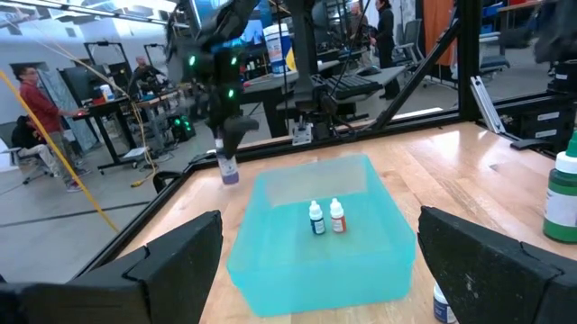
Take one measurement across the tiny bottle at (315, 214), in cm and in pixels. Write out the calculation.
Physical size ≈ 4.9 cm
Endpoints: (313, 200), (319, 234)
Size in the image = sqrt((319 - 313)^2 + (234 - 200)^2) = 35 px
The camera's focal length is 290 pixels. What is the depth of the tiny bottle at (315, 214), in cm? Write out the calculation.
Distance = focal length * physical size / size in the image = 290 * 4.9 / 35 = 40.6 cm
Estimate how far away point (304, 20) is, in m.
0.662
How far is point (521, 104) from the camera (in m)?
0.674
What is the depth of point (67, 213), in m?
2.826
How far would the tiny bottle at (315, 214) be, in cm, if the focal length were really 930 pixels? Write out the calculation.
Distance = focal length * physical size / size in the image = 930 * 4.9 / 35 = 130.2 cm
